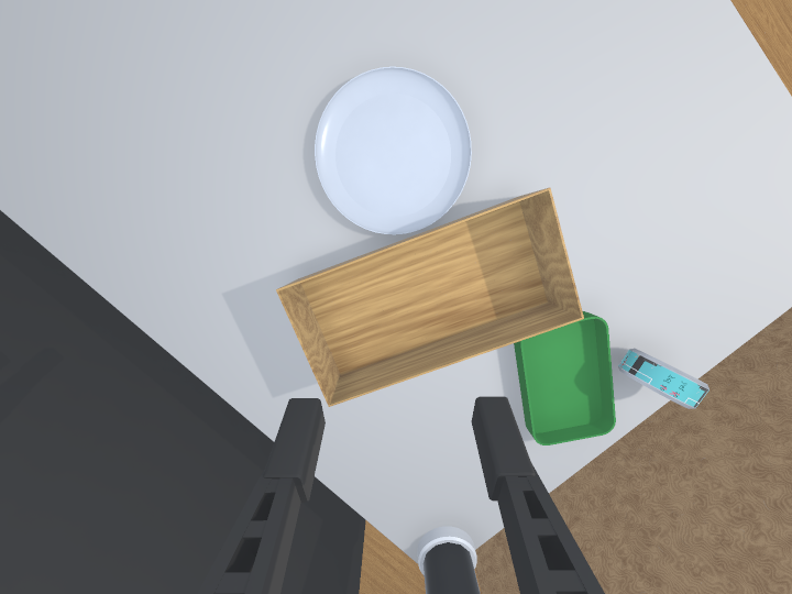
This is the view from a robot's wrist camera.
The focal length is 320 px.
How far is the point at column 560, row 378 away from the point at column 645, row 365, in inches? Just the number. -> 4
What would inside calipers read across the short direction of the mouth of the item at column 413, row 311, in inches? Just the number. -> 6
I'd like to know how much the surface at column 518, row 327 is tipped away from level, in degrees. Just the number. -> 90
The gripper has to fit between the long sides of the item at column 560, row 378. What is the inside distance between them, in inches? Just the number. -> 4
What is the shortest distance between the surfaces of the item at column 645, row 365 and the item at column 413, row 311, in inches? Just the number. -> 4
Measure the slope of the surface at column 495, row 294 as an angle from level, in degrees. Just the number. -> 0
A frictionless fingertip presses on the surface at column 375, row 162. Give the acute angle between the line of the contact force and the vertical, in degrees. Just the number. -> 0
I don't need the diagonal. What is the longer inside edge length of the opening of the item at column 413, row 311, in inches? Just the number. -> 12
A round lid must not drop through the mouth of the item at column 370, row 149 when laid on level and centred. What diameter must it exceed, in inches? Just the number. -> 7
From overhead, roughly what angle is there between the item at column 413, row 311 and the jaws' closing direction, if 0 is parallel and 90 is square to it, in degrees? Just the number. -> 20
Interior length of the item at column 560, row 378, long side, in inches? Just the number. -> 7
